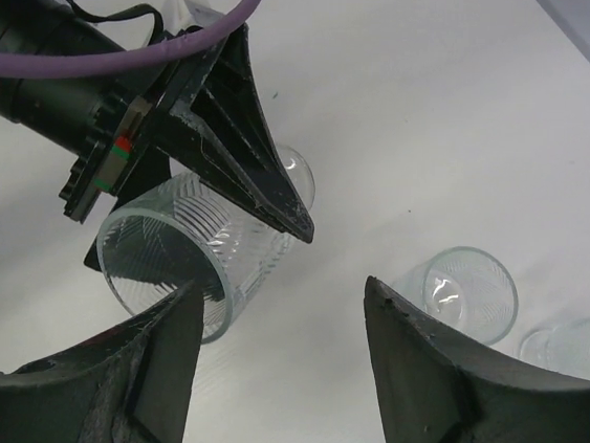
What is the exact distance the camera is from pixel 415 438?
0.290 ft

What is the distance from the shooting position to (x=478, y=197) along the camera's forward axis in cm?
41.5

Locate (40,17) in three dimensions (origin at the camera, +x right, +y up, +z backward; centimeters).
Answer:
(-10.5, 8.4, -17.0)

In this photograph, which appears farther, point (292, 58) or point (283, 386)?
point (292, 58)

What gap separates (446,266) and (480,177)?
18.3 centimetres

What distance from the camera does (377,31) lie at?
0.47m

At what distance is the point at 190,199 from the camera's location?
17.8 centimetres

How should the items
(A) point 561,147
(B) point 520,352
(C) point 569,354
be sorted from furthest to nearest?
(A) point 561,147
(B) point 520,352
(C) point 569,354

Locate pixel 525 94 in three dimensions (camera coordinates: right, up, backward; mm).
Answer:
(257, 141, -457)

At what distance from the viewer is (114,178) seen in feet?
0.56

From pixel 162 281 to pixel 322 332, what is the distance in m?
0.20

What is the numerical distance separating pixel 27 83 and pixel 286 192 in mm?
116

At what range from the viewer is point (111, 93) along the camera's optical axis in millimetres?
159

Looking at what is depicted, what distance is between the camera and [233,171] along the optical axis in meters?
0.16

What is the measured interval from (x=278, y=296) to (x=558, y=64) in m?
0.42

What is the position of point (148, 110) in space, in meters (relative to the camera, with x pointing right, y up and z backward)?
(-0.055, 0.042, -0.155)

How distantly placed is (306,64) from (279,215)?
1.037 ft

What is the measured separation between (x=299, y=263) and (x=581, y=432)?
0.34m

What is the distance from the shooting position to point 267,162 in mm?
190

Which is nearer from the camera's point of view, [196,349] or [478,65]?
[196,349]

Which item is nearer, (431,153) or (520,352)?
(520,352)

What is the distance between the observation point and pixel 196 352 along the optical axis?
0.13 meters

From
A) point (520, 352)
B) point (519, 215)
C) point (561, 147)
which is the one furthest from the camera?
point (561, 147)
